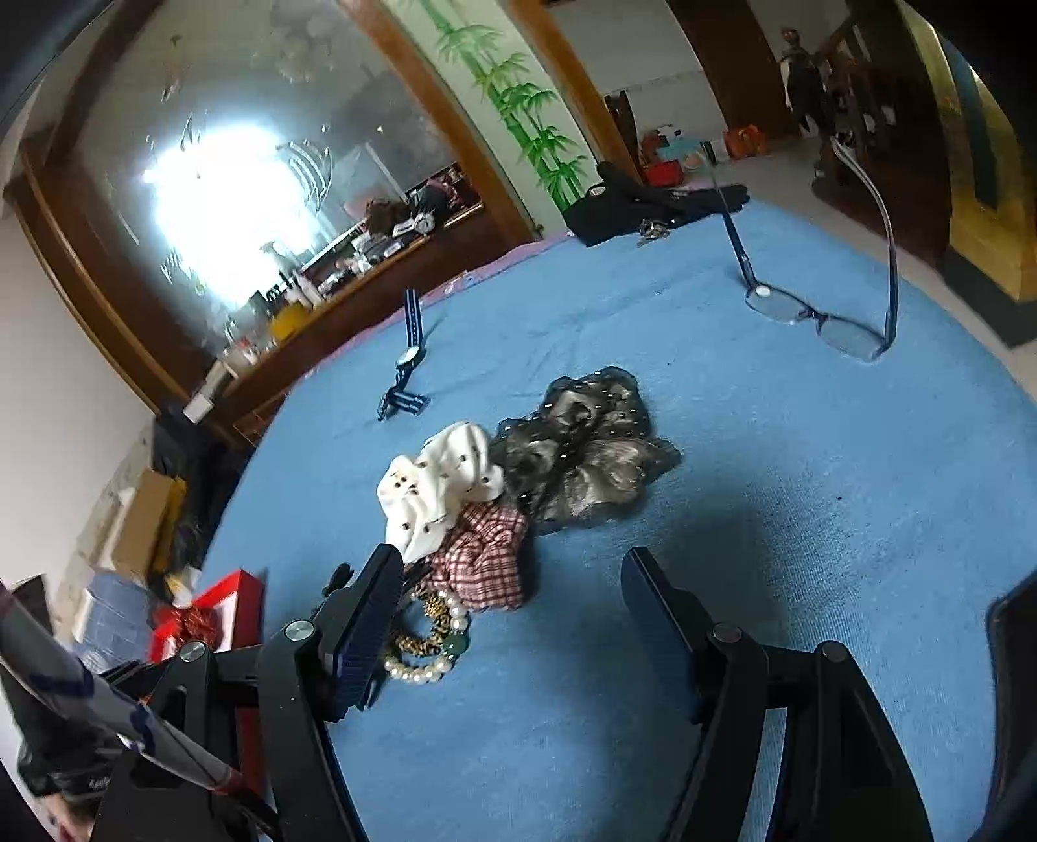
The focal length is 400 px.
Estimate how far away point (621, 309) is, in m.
0.348
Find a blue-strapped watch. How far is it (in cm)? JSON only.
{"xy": [406, 363], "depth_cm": 48.1}
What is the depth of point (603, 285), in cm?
39.6
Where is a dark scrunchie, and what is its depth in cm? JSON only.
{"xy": [584, 447], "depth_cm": 19.9}
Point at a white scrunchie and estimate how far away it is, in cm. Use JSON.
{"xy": [435, 493], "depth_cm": 17.6}
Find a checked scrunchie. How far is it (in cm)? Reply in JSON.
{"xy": [487, 557], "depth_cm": 18.9}
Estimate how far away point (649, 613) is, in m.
0.089
